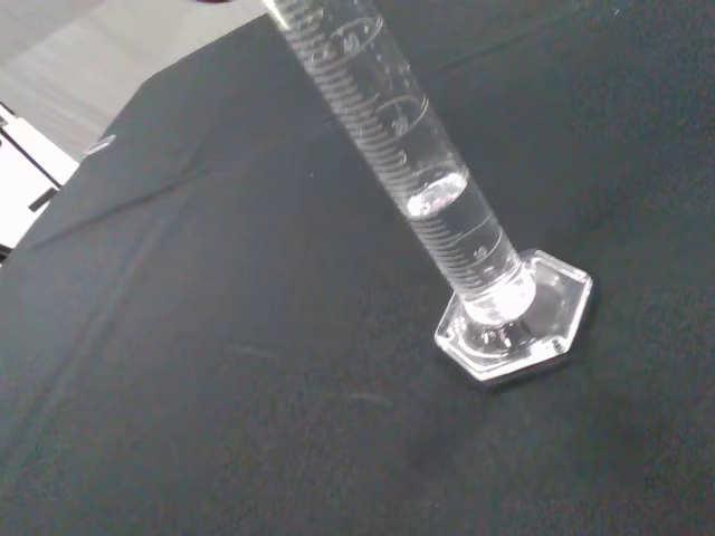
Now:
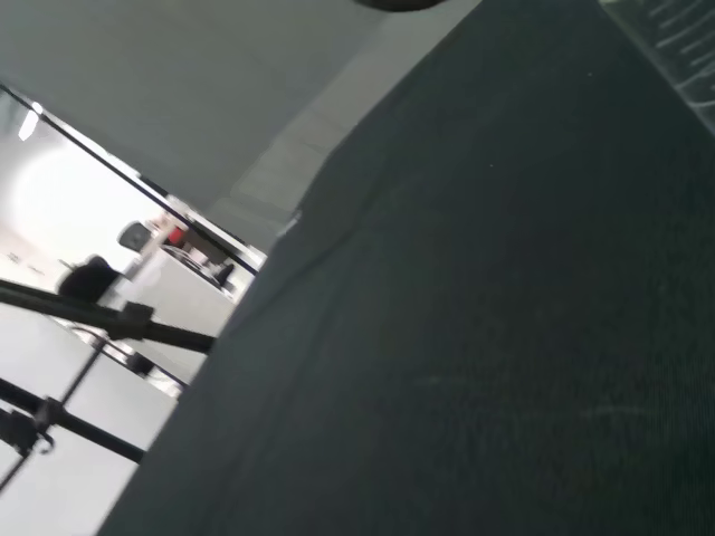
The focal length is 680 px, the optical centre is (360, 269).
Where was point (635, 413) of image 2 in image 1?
[380, 401]
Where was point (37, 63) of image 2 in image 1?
out of view
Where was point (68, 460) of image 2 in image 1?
out of view
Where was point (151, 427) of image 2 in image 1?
out of view
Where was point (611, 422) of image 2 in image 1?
[365, 404]
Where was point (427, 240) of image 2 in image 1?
[249, 223]
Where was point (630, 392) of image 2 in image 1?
[380, 387]
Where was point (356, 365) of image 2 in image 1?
[178, 320]
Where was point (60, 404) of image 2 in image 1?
out of view
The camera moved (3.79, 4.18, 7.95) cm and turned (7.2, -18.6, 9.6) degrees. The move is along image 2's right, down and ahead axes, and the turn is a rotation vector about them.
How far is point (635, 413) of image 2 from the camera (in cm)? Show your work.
Match in image 1: (380, 401)
Lens distortion: small
Without the rotation = (380, 401) rotated by (-7.2, 18.6, -9.6) degrees = (648, 480)
Disparity in y = 480 − 413 = 67 px
Pixels from centre = 480 − 269 = 211 px
Depth = (focal length × move down − pixels from centre × move ahead) / disparity = (680 × 4.18 − 211 × 7.95) / 67 = (2842.4 − 1677.45) / 67 = 1164.95 / 67 = 17.4 cm
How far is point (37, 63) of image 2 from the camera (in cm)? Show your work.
Match in image 1: out of view, so can't triangulate
Depth by eye ≈ 198.3 cm
